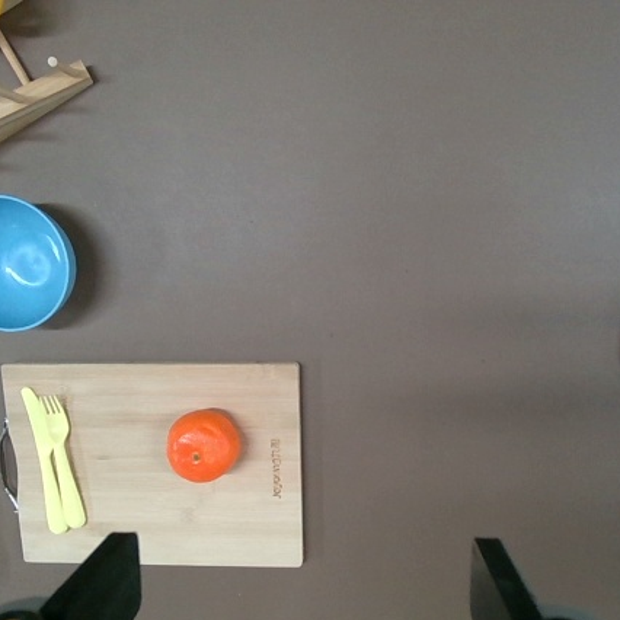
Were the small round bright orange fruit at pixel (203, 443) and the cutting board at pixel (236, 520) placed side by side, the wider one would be the cutting board.
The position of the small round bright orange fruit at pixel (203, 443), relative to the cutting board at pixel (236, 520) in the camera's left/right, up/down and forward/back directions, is 20 millimeters to the left, 99 millimeters up and 72 millimeters back.
